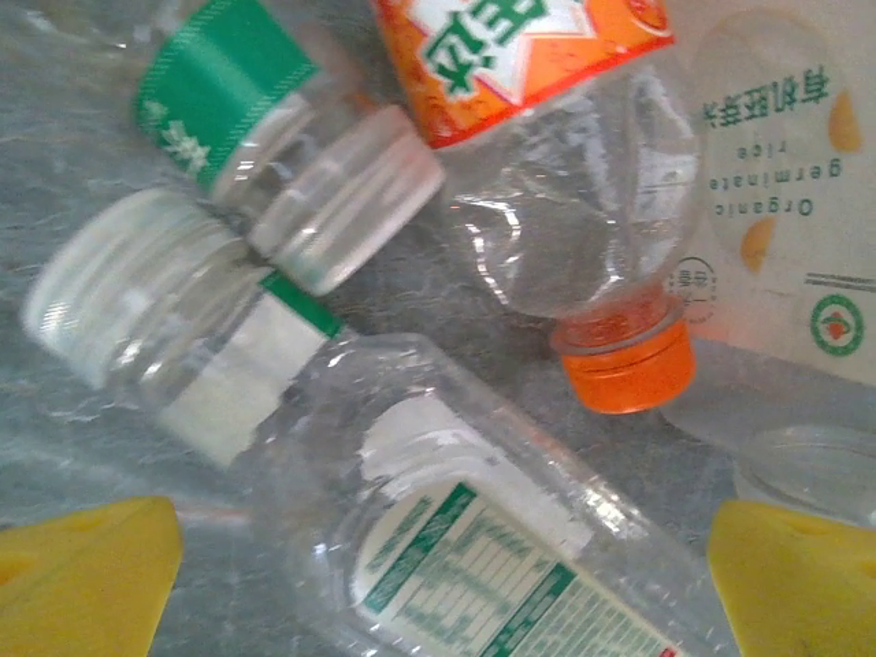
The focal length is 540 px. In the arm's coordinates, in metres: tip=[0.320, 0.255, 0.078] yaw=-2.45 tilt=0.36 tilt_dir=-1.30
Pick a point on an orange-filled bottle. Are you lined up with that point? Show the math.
Orange-filled bottle: pixel (549, 103)
Going straight down, the gripper lands at: (443, 518)
Offset right in the image ≈ 0.019 m
Offset up in the image ≈ 0.073 m
Image right, in the arm's axes = (cos(yaw), sin(yaw)) = (cos(-2.45), sin(-2.45)) = (-0.770, -0.638)
Image up, in the arm's axes = (-sin(yaw), cos(yaw)) = (0.638, -0.770)
Move = offset right × image right + offset up × image up = 0.019 × (-0.770, -0.638) + 0.073 × (0.638, -0.770) = (0.032, -0.068) m
Target = tip + move = (0.320, 0.255) + (0.032, -0.068) = (0.352, 0.187) m
Distance to move = √(0.032² + (-0.068)²) = 0.075 m
Lined up (within 0.02 m)? 0.075 ≥ 0.02, so no
